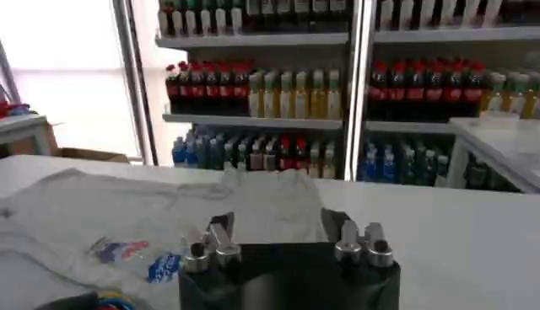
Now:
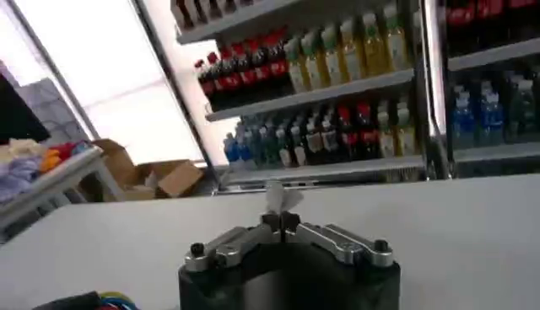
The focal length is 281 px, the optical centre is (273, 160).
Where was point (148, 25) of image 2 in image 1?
[122, 21]
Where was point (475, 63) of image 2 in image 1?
[382, 128]
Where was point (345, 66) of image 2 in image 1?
[294, 106]
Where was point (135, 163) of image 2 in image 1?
[59, 146]
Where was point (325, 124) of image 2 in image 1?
[268, 148]
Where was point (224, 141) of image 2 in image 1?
[174, 142]
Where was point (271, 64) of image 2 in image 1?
[235, 87]
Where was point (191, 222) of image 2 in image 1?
[165, 182]
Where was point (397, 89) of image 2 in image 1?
[329, 134]
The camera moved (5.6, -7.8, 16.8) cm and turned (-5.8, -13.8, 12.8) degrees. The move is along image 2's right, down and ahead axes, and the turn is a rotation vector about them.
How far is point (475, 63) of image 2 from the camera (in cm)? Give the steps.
In image 1: (382, 128)
Lens distortion: small
Corrected for the turn = (382, 128) rotated by (5.8, 13.8, -12.8) degrees = (457, 57)
Parallax in x = 457 − 475 = -18 px
Pixels from centre = 457 − 273 = 184 px
Depth = (focal length × move right − pixels from centre × move ahead) / parallax = (281 × 5.6 − 184 × 16.8) / (-18) = (1573.6 − 3091.2) / (-18) = -1517.6 / (-18) = 84.3 cm
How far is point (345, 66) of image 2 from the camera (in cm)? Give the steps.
In image 1: (294, 106)
Lens distortion: small
Corrected for the turn = (294, 106) rotated by (5.8, 13.8, -12.8) degrees = (349, 61)
Parallax in y = 61 − 66 = -5 px, too small to triangulate
Estimated depth ≈ 101.4 cm
